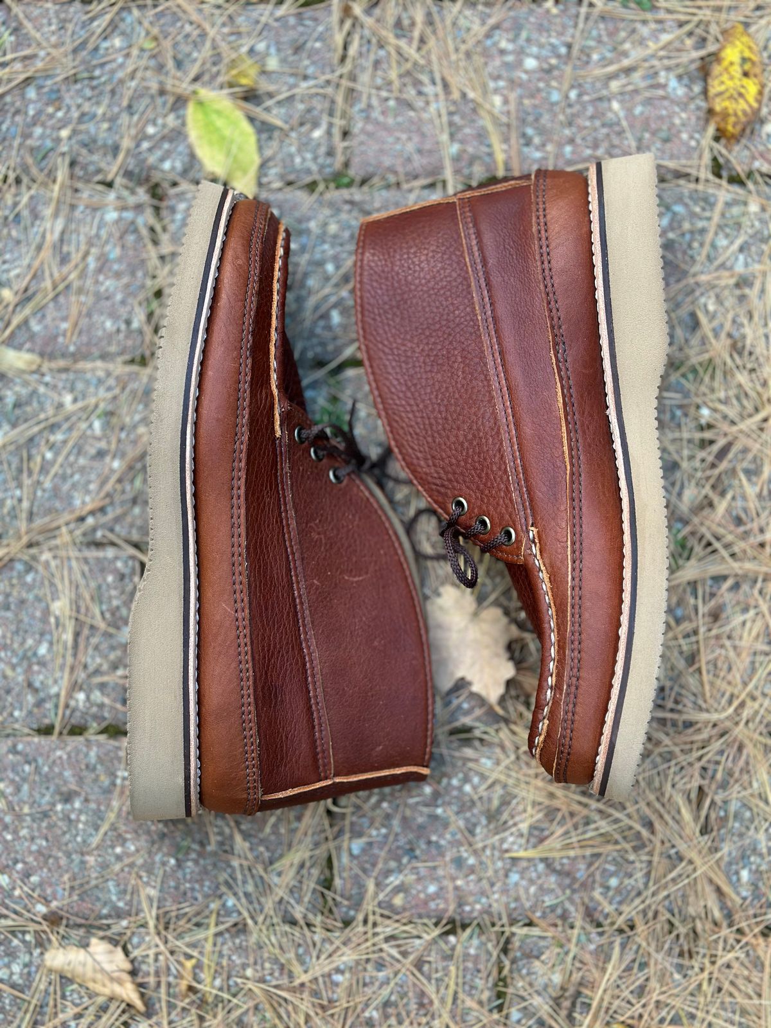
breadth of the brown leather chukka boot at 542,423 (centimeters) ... 12
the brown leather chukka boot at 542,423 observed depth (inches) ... 21
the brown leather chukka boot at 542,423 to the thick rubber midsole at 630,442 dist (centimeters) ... 4
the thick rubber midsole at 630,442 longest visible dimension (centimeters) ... 29
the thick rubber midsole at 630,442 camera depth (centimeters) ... 53
